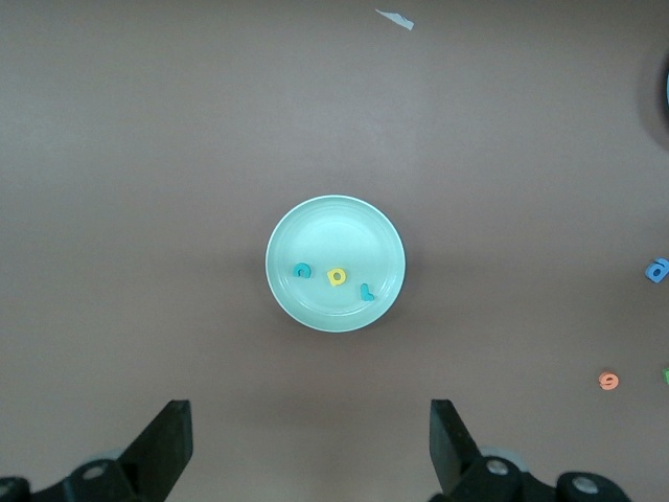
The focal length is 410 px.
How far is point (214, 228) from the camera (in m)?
0.594
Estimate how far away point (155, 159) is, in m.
0.579
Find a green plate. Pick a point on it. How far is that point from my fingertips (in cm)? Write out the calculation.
Where the fingertips would meet: pixel (312, 408), depth ≈ 16.4 cm
Green plate: pixel (335, 224), depth ≈ 58.2 cm
Forward = object depth - fingertip depth = 58.2 - 16.4 = 41.8 cm
Right of the fingertips ≈ 0.6 cm
Down from the fingertips ≈ -10.7 cm
Straight-line distance = sqrt(forward^2 + right^2 + down^2) = sqrt(41.8^2 + 0.6^2 + (-10.7)^2) = 43.2 cm
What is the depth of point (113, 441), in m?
0.665
